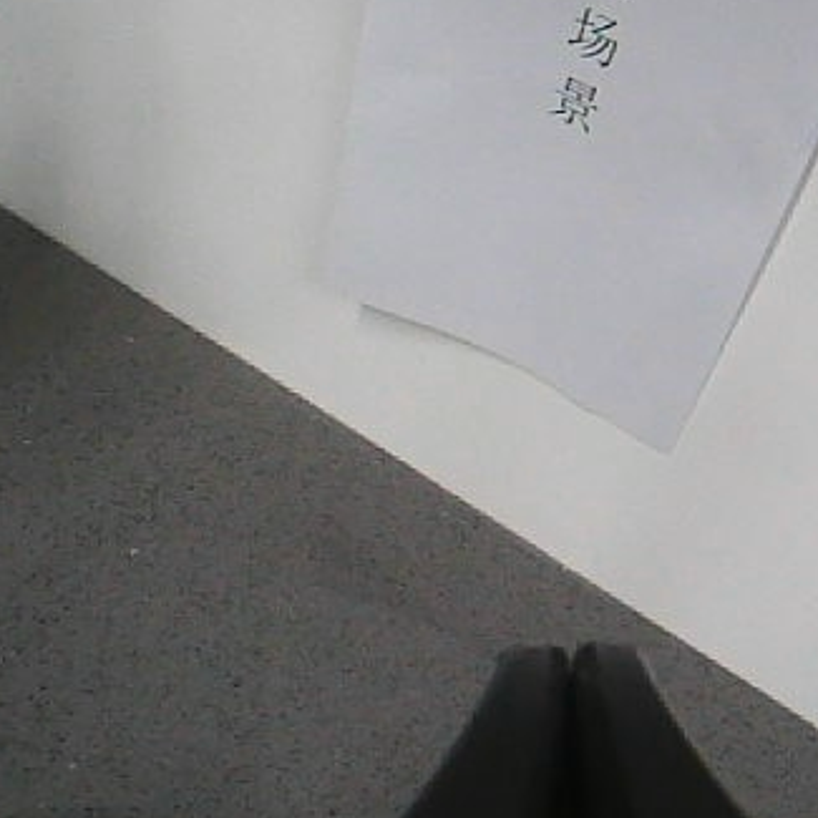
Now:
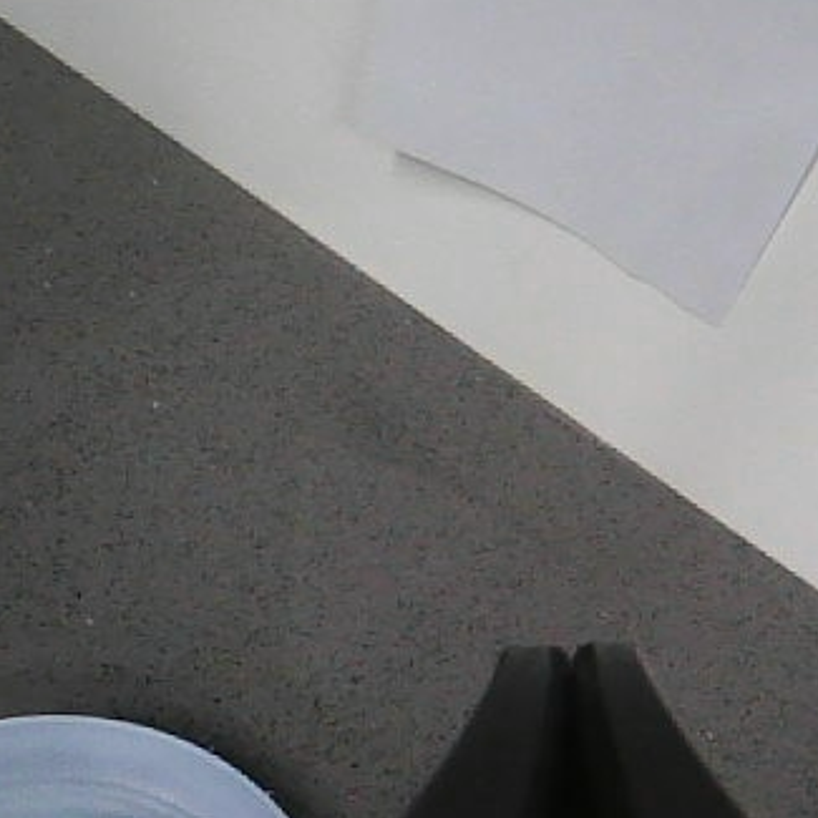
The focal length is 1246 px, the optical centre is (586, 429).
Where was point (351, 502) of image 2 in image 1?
[325, 637]
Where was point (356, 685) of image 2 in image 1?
[334, 817]
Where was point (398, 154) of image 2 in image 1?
[363, 306]
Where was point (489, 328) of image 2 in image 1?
[453, 464]
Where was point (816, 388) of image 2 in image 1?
[763, 508]
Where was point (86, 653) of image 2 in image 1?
[70, 797]
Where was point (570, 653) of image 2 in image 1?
on the gripper
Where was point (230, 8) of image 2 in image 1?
[202, 179]
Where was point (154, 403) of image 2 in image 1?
[133, 551]
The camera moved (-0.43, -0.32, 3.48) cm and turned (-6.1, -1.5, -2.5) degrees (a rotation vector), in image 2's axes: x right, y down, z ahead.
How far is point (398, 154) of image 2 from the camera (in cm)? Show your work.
Match in image 1: (363, 306)
Lens distortion: small
Corrected for the turn = (363, 306) rotated by (6.1, 1.5, 2.5) degrees = (402, 162)
Shift in y = 162 - 154 = 8 px, too small to triangulate
Depth by eye ≈ 66.2 cm
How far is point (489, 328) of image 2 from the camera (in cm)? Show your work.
Match in image 1: (453, 464)
Lens distortion: small
Corrected for the turn = (453, 464) rotated by (6.1, 1.5, 2.5) degrees = (487, 326)
Shift in x = 487 - 489 = -2 px, too small to triangulate
Depth by eye ≈ 69.8 cm
